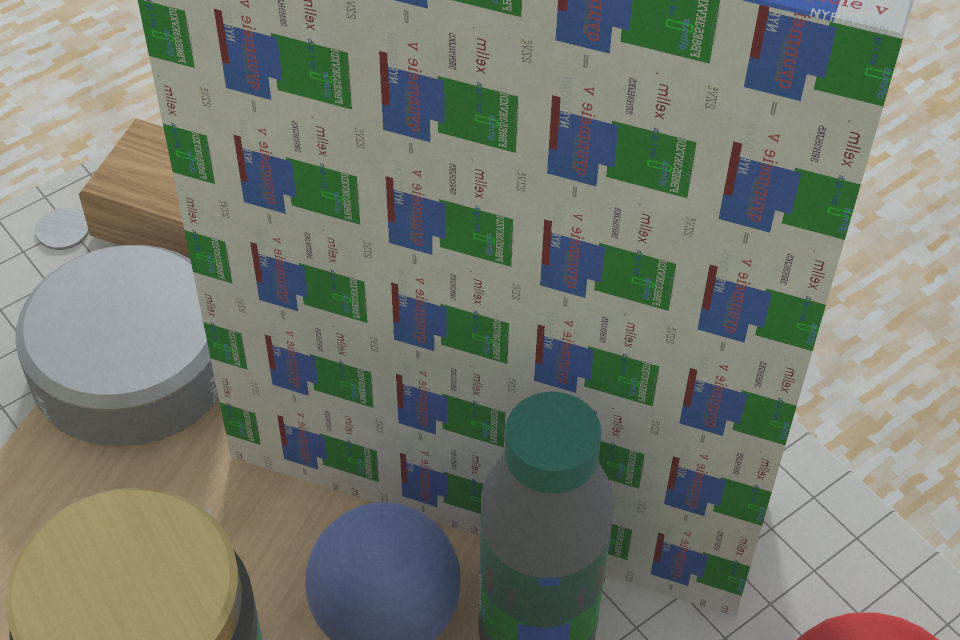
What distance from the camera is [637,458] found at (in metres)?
0.55

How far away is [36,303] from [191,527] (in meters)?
0.22

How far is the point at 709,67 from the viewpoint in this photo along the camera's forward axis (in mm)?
406

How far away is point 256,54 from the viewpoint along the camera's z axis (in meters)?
0.46

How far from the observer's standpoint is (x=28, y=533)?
628 mm

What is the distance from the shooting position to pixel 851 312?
59.09 inches

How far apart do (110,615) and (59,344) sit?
0.716 feet

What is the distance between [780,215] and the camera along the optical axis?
1.435ft

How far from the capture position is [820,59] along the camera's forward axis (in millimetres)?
392

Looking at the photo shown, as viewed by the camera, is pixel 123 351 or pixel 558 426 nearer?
pixel 558 426

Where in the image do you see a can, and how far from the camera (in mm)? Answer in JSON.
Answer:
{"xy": [118, 347], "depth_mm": 641}

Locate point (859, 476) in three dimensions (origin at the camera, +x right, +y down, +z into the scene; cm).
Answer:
(32.9, 13.6, 138.9)

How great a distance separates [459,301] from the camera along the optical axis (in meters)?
0.52

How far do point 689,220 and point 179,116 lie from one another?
0.531 ft

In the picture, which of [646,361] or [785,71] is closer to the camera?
[785,71]

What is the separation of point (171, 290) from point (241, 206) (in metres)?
0.15

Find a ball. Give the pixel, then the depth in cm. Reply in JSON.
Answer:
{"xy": [383, 576], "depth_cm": 55.7}

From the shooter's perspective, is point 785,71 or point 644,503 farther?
point 644,503

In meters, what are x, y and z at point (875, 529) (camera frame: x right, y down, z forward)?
(0.156, 0.083, 0.633)
